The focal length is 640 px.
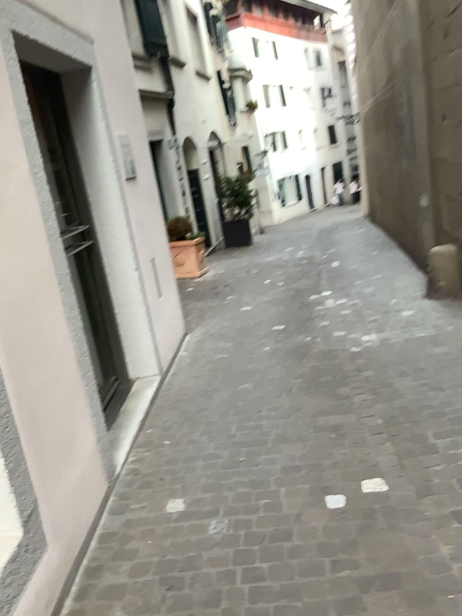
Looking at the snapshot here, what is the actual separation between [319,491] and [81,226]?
2361 mm

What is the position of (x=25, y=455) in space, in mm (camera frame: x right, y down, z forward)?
(-688, 494, 2158)

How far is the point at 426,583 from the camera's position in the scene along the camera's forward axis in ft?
6.88

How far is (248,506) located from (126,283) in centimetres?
201

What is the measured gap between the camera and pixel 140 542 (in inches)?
101

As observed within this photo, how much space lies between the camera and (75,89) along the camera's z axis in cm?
398

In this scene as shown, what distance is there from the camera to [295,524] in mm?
2530

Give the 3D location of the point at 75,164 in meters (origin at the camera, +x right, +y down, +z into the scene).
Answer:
(-1.00, -0.92, 4.12)

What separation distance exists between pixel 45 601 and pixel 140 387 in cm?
214

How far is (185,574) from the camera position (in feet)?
7.60

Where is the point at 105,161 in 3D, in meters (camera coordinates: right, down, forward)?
(-0.81, -0.95, 4.15)

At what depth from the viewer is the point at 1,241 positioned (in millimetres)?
2225

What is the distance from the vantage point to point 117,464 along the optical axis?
10.5ft

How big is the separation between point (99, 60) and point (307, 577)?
11.1 ft

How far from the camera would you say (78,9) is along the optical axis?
12.4 feet

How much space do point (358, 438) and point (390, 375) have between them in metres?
0.86

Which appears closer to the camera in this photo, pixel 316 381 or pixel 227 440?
pixel 227 440

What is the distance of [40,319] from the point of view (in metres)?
2.46

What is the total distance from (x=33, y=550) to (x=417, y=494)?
1.50m
